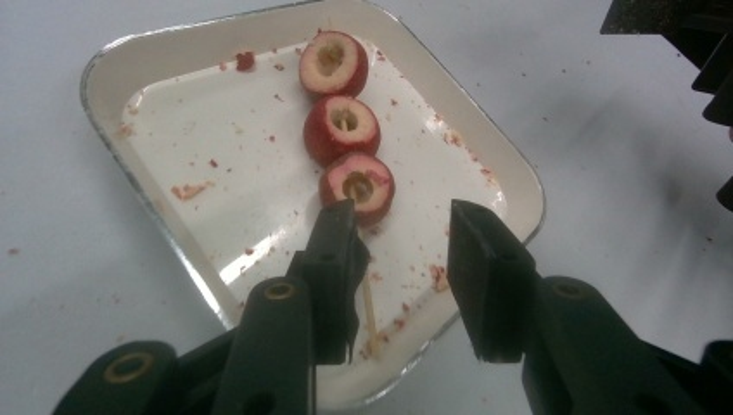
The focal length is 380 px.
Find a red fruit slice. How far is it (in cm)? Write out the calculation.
Pixel: (356, 178)
Opposite edges: (327, 169), (389, 203)
Span in the image = √((389 − 327)² + (203 − 169)²) = 71 px
Real span ≈ 2.5 cm
Depth = focal length × real span ÷ span in the image = 380 × 2.5 ÷ 71 = 13.4 cm
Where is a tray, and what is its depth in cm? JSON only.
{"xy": [197, 121], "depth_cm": 14.6}
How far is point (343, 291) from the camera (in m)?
0.07
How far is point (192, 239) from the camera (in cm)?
12.6
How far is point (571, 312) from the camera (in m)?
0.06
